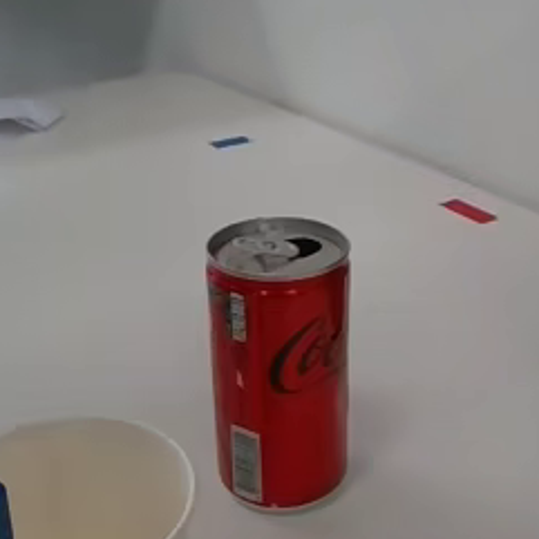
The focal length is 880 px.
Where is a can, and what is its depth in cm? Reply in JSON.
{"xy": [280, 309], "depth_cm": 30.0}
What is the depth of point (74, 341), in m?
0.460
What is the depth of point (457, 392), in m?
0.418
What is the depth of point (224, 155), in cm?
74.3
